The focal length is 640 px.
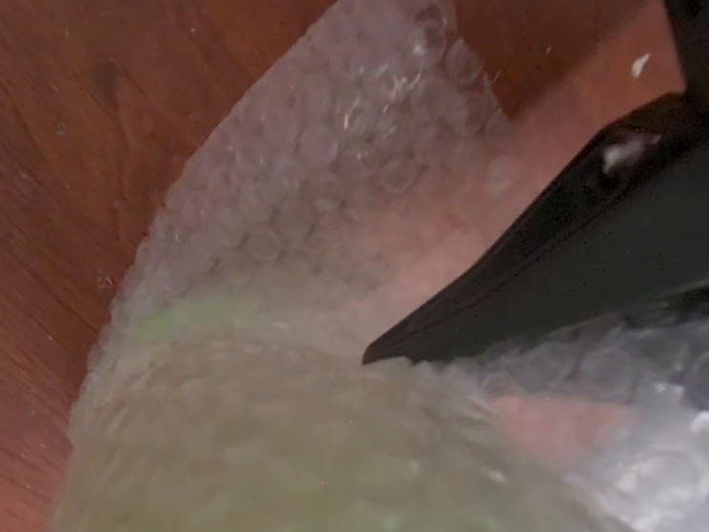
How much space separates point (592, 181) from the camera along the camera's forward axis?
0.135m

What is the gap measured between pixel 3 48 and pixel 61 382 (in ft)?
0.285

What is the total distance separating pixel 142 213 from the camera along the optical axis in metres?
0.188

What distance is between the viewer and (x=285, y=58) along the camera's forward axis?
0.629 ft

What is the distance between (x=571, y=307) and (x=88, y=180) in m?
0.132

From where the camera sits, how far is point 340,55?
19.6 centimetres

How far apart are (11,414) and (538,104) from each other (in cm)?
18.6

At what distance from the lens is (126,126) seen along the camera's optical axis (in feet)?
0.598

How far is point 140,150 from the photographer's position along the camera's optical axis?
0.184 metres

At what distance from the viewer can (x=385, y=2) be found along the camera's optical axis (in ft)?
0.646

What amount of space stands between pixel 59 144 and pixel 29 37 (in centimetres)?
2.5

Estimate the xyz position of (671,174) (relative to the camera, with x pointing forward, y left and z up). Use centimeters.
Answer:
(11.4, -5.1, 1.3)

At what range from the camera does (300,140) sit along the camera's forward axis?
196 millimetres

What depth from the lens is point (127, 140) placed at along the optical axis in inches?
7.21

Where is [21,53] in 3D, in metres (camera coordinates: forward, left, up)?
(0.172, 0.087, 0.050)

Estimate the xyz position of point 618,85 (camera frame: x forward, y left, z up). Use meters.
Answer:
(0.223, -0.081, 0.050)
